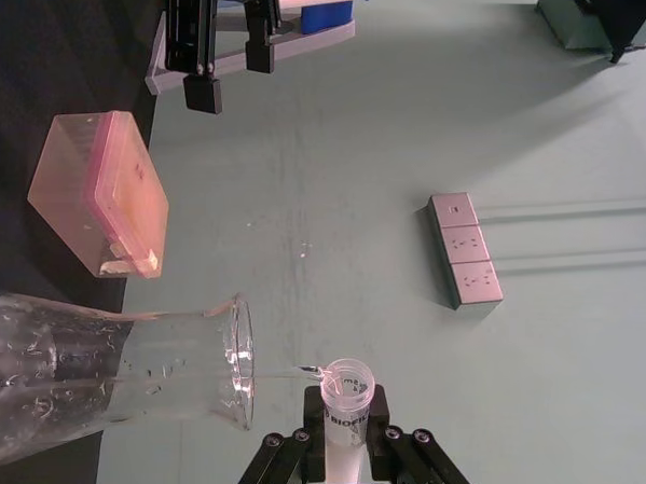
Q: depth of point (372, 418)
A: 142 mm
Q: depth of the tube at pixel (343, 404)
A: 139 mm
Q: depth of point (360, 52)
A: 1215 mm
Q: depth of point (402, 265)
A: 870 mm
Q: depth of point (526, 296)
A: 849 mm
Q: depth of point (436, 294)
A: 840 mm
Q: What's the z-distance of point (267, 312) from the camera?
A: 802 mm
Q: distance from camera to point (261, 295)?
A: 818 mm
